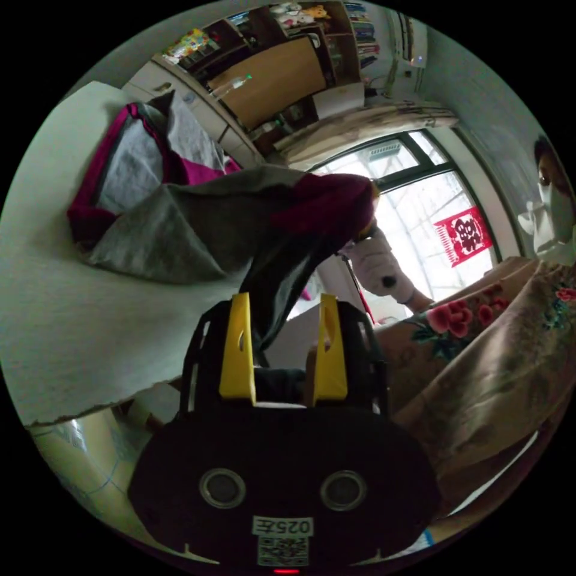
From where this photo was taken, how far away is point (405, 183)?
Around 1199 mm

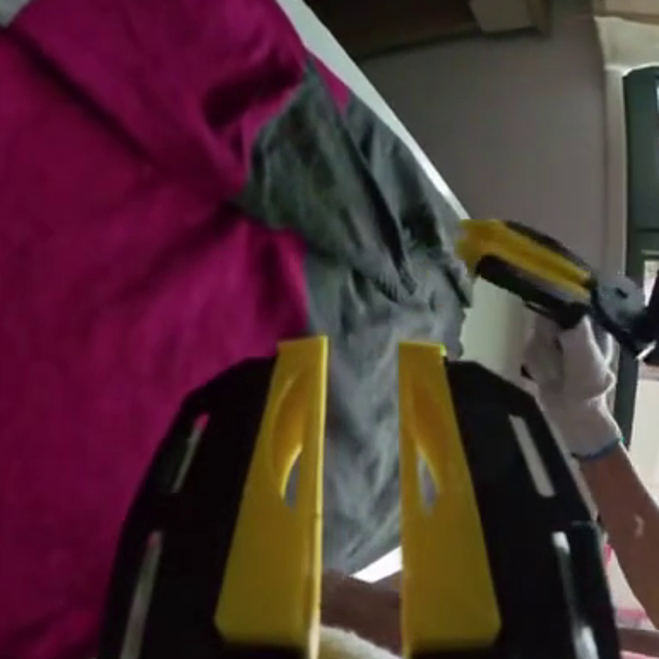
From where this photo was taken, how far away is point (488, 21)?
Around 1015 mm

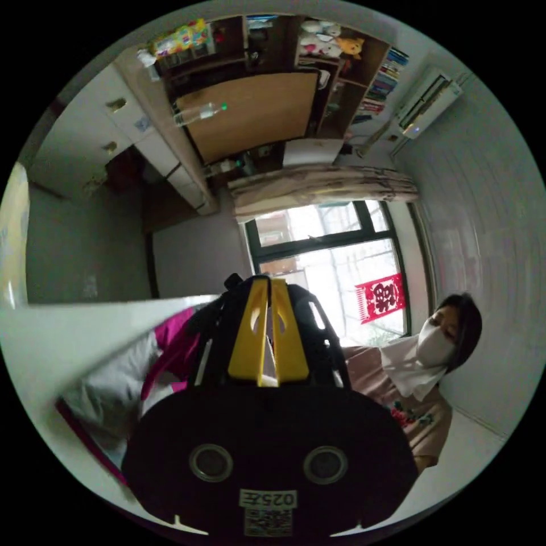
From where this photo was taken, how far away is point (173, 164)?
Around 585 mm

